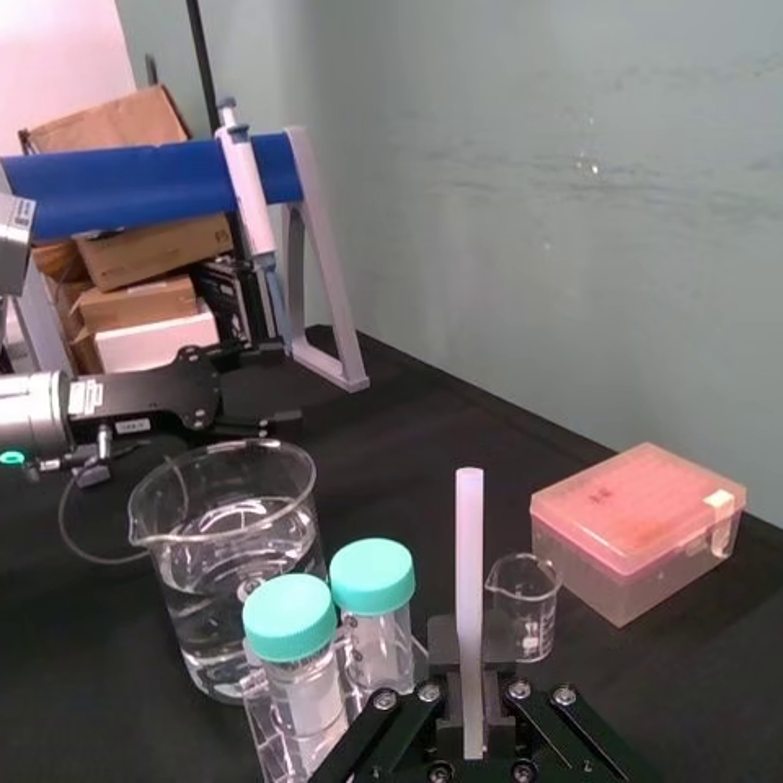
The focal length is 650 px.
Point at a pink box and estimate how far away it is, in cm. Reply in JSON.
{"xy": [637, 526], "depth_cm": 38.4}
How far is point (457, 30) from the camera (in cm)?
94.4
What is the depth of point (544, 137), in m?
0.877
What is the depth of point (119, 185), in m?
0.561
